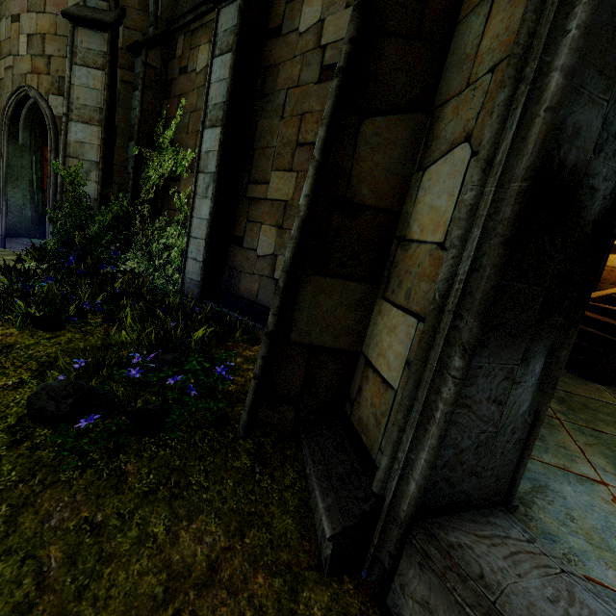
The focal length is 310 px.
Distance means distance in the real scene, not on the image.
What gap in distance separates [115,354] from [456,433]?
2908 millimetres

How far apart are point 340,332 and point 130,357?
2078mm

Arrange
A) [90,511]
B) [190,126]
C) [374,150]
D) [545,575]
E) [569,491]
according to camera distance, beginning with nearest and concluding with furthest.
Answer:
[545,575]
[90,511]
[374,150]
[569,491]
[190,126]

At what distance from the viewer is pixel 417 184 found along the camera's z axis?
6.68 feet

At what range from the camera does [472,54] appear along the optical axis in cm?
171

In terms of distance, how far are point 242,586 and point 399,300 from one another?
5.88 feet

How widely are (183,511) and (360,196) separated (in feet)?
7.41

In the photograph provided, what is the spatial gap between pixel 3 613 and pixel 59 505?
0.45 meters

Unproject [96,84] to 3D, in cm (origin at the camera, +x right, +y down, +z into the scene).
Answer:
(-471, -498, 686)

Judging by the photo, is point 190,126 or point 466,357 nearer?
point 466,357

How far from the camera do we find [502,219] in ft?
4.16

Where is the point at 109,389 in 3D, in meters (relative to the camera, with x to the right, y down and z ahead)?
(-1.68, 0.69, 2.60)

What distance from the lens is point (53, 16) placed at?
23.5 feet

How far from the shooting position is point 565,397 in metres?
4.25

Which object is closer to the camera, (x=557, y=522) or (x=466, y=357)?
(x=466, y=357)

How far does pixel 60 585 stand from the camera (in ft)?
4.53

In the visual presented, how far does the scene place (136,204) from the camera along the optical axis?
7.66 meters

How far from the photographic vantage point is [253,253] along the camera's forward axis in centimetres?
542

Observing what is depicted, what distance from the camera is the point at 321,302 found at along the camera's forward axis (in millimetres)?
2279

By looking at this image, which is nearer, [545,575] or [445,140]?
[545,575]

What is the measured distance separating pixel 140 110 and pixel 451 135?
26.7 feet

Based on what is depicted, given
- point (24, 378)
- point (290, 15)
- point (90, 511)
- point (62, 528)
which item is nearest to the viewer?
point (62, 528)

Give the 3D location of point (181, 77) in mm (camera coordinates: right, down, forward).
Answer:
(-2912, -5303, 7086)
